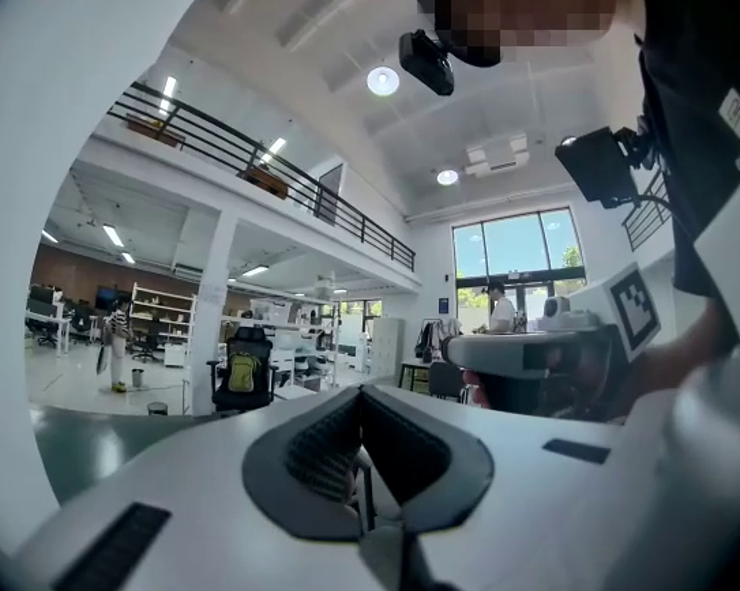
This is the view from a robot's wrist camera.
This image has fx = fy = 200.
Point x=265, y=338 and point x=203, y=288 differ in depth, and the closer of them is point x=203, y=288.
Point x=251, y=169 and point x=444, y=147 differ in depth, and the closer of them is point x=251, y=169.
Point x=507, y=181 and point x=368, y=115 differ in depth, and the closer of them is point x=368, y=115.
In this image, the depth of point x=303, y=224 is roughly 2.66 metres.
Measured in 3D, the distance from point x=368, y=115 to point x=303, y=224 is 2.96 metres.
